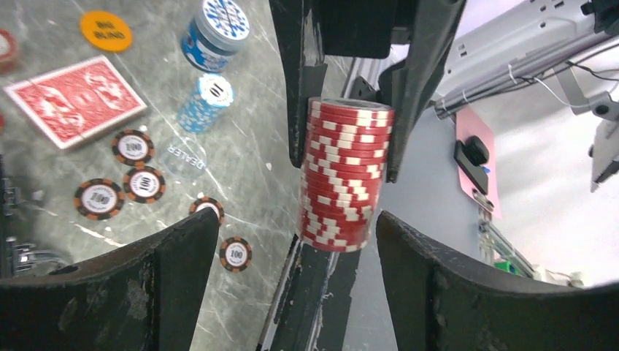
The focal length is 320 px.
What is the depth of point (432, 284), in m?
0.080
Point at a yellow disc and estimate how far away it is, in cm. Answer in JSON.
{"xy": [106, 31], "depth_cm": 34.1}
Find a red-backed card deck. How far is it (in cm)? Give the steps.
Location: (78, 100)
Edges: (32, 120), (122, 77)
Apparent size = sqrt((122 - 32)^2 + (120 - 77)^2) = 100 px
True size ≈ 8.8 cm
Distance = focal length * true size / apparent size = 320 * 8.8 / 100 = 28.2 cm
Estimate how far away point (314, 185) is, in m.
0.141
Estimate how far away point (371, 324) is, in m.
0.461
